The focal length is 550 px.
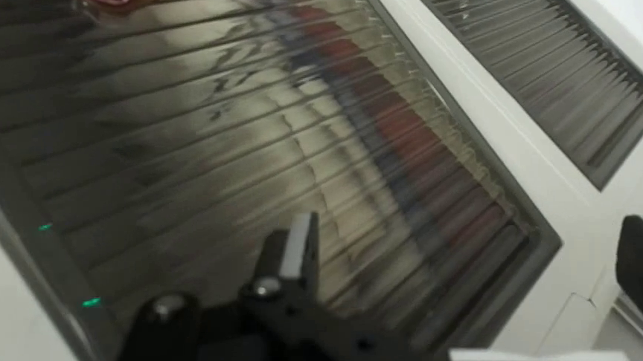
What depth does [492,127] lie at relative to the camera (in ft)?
1.020

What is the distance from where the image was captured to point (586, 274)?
0.277 m

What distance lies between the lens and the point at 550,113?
360 millimetres

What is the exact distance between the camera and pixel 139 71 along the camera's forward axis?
22.7cm

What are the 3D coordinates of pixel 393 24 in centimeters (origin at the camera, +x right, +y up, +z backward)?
(4.4, 9.5, -32.7)

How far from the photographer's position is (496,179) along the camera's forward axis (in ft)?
0.950

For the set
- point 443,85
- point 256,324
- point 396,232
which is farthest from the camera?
point 443,85

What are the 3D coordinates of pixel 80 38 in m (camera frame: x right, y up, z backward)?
(-0.095, 0.057, -0.223)

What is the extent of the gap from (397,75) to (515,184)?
3.50 inches

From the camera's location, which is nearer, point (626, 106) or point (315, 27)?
point (315, 27)

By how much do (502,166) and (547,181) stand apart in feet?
0.108

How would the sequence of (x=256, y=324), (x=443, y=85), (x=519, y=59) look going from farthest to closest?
(x=519, y=59) > (x=443, y=85) > (x=256, y=324)

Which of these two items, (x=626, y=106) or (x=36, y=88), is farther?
(x=626, y=106)

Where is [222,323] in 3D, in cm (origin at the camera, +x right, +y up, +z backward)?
(-2.0, -2.9, -11.4)

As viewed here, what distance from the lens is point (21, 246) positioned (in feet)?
0.575

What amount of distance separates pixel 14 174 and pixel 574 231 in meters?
0.264

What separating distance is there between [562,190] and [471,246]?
0.090 metres

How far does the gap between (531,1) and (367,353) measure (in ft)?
1.426

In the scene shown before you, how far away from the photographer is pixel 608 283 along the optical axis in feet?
0.921

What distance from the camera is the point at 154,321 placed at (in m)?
0.105

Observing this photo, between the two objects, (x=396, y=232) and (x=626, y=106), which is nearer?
(x=396, y=232)

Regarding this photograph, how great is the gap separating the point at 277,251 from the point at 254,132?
0.110m

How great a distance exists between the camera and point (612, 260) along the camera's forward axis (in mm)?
294
